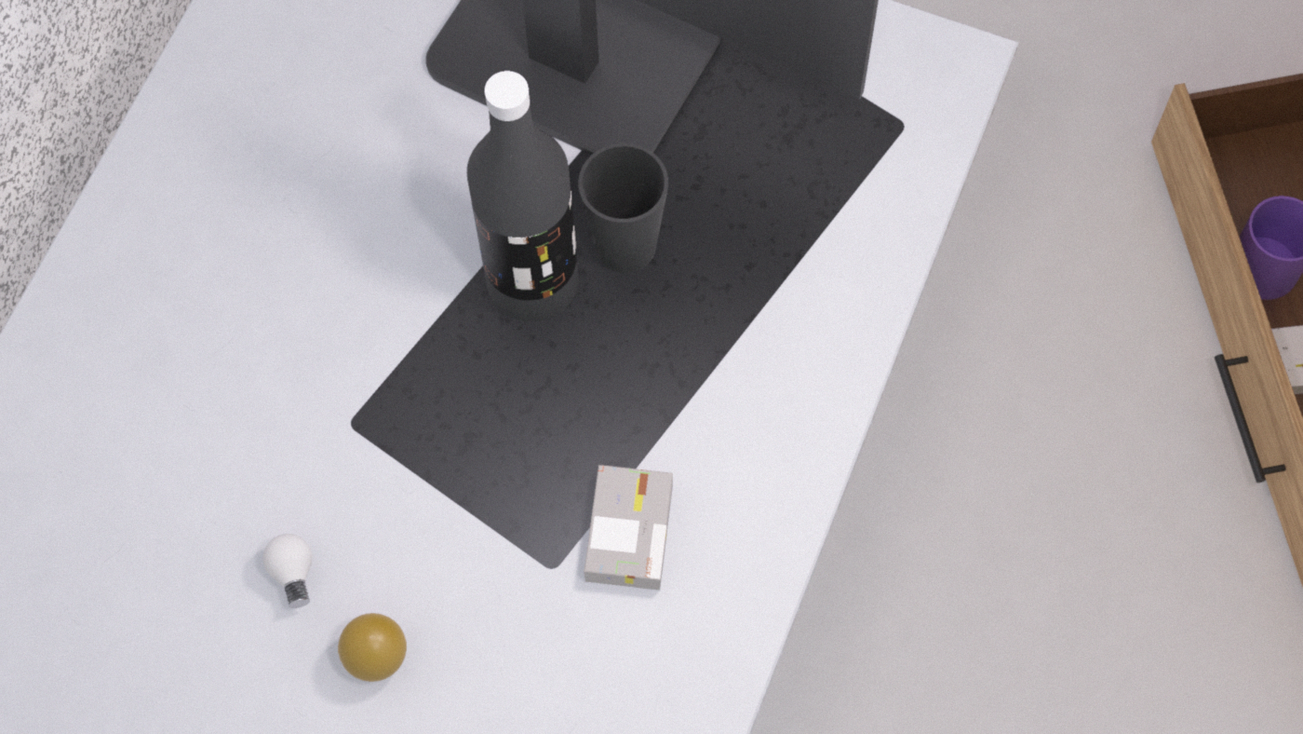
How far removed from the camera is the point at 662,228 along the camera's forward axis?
5.787ft

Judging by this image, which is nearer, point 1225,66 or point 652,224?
point 652,224

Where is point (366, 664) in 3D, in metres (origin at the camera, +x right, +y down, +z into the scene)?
(-0.212, 0.221, 1.572)

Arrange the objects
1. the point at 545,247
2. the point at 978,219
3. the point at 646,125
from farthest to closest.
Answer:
the point at 978,219, the point at 646,125, the point at 545,247

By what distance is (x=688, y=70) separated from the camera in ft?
5.949

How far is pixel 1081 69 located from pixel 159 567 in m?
1.428

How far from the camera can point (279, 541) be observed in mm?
1620

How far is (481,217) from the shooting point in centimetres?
159.0

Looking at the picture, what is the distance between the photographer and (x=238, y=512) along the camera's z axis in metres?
1.667

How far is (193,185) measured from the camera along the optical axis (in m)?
1.784

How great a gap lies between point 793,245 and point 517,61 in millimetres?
289

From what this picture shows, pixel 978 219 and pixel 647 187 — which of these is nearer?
pixel 647 187

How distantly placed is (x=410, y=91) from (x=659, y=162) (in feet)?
0.902

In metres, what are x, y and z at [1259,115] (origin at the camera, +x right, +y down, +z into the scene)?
(0.727, -0.301, 2.531)

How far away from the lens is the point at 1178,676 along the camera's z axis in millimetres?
2305

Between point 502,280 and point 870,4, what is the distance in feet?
1.196

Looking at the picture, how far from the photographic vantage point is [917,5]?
2.652 metres

